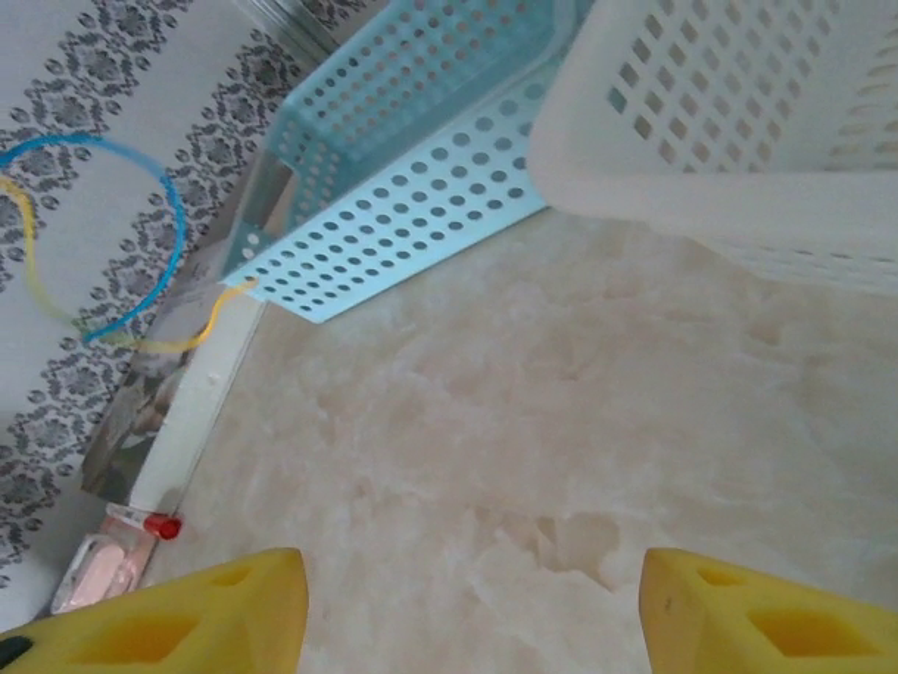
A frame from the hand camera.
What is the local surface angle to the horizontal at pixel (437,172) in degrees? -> Roughly 87°.
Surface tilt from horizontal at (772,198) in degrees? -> Roughly 14°.
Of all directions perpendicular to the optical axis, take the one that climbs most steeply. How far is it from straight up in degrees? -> Roughly 37°.
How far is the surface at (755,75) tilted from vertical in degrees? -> Roughly 14°.
